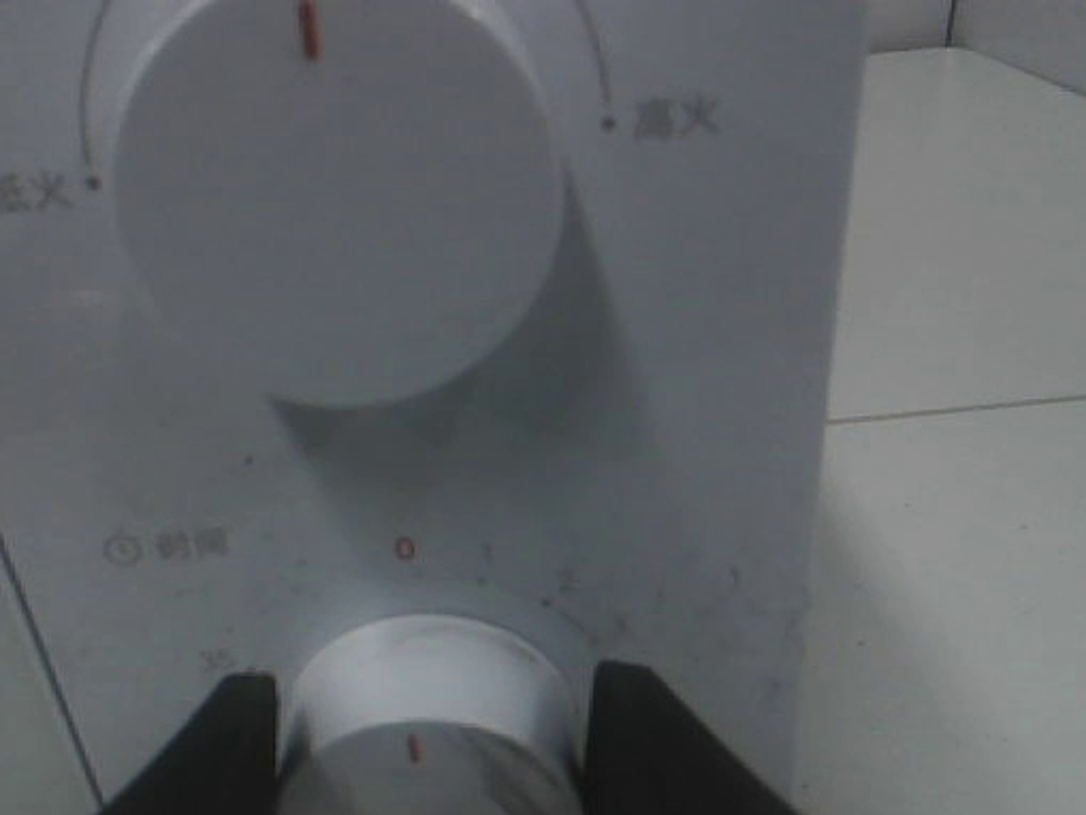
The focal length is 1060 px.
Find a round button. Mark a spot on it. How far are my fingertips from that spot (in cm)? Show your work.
Where the fingertips would meet: pixel (428, 746), depth ~ 12.0 cm
Round button: pixel (338, 201), depth ~ 8.8 cm
Ahead = object depth - fingertip depth = 8.8 - 12.0 = -3.2 cm
Right of the fingertips ~ -0.7 cm
Down from the fingertips ~ -5.3 cm
Total distance = sqrt(ahead**2 + right**2 + down**2) = sqrt((-3.2)**2 + (-0.7)**2 + (-5.3)**2) = 6.2 cm
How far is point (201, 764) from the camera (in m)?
0.09
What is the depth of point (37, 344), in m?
0.11
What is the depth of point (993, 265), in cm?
51.9
